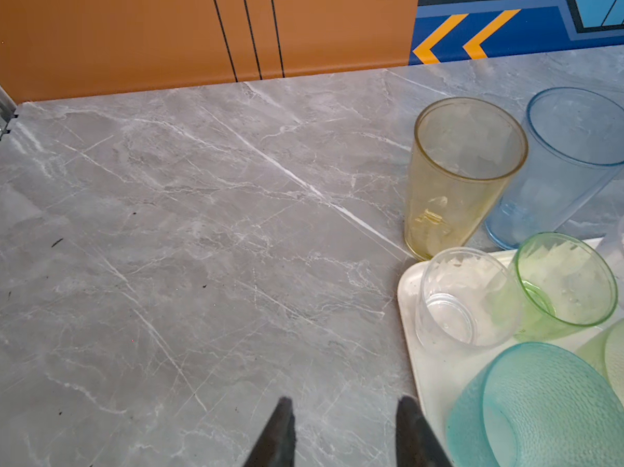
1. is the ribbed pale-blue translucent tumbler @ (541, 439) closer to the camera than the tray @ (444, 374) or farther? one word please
Closer
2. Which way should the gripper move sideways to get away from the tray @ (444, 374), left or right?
Left
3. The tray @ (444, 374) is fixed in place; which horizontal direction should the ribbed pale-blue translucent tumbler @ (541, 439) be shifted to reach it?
Left
